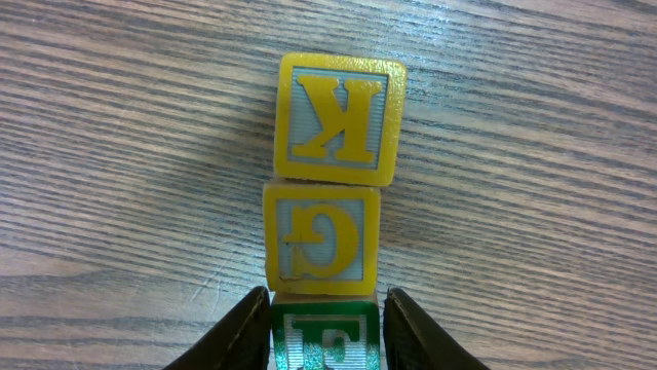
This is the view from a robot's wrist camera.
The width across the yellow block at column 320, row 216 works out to 1.1 inches.
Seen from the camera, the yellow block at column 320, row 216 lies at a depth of 3.3 inches.
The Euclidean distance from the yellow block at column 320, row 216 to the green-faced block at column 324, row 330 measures 1.2 inches.
